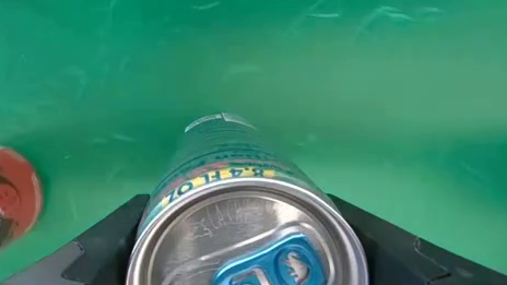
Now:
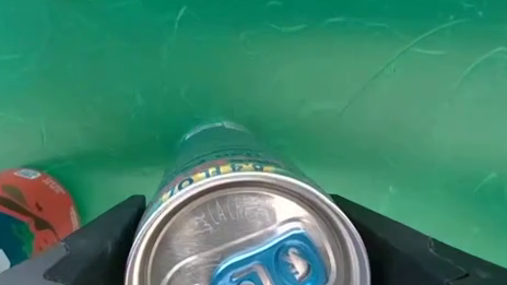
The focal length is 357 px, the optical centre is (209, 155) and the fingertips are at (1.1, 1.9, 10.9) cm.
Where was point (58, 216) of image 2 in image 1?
[20, 177]
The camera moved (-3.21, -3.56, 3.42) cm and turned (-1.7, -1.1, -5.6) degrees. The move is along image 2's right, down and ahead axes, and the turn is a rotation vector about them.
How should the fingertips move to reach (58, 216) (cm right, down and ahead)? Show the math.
Match in image 1: (20, 177)
Lens distortion: small
With the camera's turn undone = (20, 177) rotated by (1.7, 1.1, 5.6) degrees = (28, 148)
Parallax in y = 148 - 216 = -68 px
Pixels from centre = 148 - 155 = -7 px
Depth = (focal length * move down - pixels from centre * move ahead) / parallax = (357 * (-3.56) - (-7) * 3.42) / (-68) = (-1270.92 - (-23.94)) / (-68) = -1246.98 / (-68) = 18.3 cm
Right of the camera = (x - centre x) * depth / focal length = (58 - 209) * 18.3 / 357 = -7.7 cm
Down from the camera = (y - centre y) * depth / focal length = (216 - 155) * 18.3 / 357 = 3.1 cm
Offset = (right, down, depth) - fingertips = (-7.7, 3.1, 18.3) - (1.1, 1.9, 10.9) = (-8.8, 1.2, 7.4) cm
Between the fingers? no
